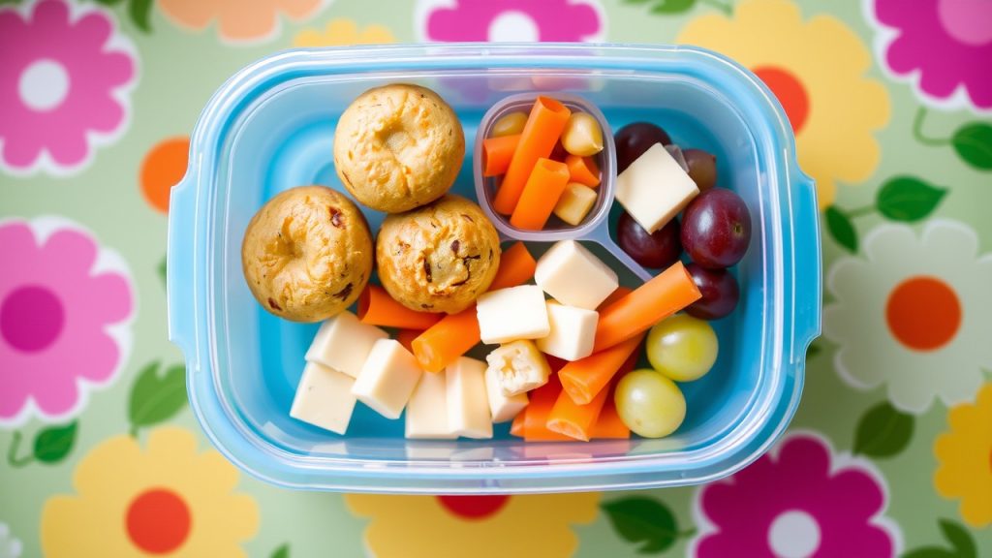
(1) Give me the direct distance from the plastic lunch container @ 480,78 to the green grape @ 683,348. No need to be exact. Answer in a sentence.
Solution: A straight line from the plastic lunch container @ 480,78 to the green grape @ 683,348 would be 108 mm long.
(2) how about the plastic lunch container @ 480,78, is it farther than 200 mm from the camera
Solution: yes
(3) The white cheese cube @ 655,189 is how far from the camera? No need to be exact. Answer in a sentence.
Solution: Looking through the camera, the white cheese cube @ 655,189 is about 331 mm away.
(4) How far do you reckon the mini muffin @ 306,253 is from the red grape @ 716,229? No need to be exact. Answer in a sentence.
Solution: In the real scene, the mini muffin @ 306,253 and the red grape @ 716,229 are separated by 127 mm, point to point.
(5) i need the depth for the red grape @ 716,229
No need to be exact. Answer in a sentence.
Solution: In this image, the depth of the red grape @ 716,229 is roughly 321 mm.
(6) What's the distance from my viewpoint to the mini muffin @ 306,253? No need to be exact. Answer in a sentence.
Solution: The camera sees the mini muffin @ 306,253 at a depth of 318 mm.
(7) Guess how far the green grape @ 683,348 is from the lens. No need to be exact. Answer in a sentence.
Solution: The z-distance from the camera to the green grape @ 683,348 is 330 mm.
